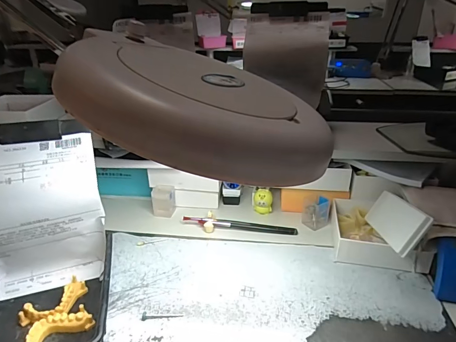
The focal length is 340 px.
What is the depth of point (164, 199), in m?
0.598
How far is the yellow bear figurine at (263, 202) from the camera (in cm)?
61.1
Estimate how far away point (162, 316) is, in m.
0.404
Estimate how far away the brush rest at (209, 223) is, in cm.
57.8
